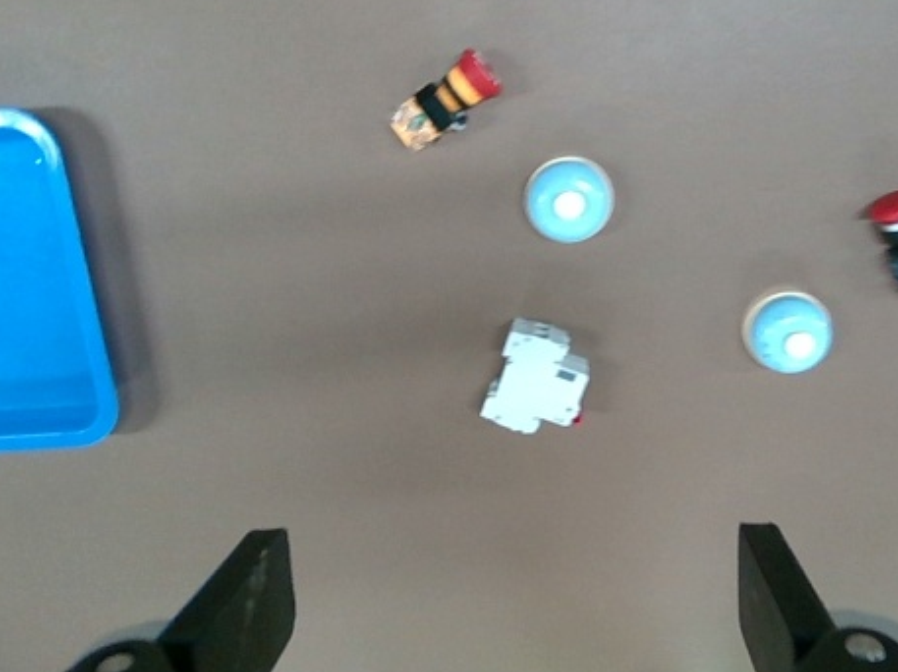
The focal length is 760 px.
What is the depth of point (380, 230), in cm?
58.1
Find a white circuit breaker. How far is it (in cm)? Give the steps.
Pixel: (541, 388)
Edges: (524, 432), (560, 328)
Span in pixels = sqrt((560 - 524)**2 + (432 - 328)**2) = 110 px
Physical span ~ 8.3 cm
Distance = focal length * physical span / span in pixels = 760 * 8.3 / 110 = 57.3 cm
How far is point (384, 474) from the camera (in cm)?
63.2
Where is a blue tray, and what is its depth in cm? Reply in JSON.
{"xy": [20, 368], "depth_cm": 61.5}
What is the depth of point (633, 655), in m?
0.669
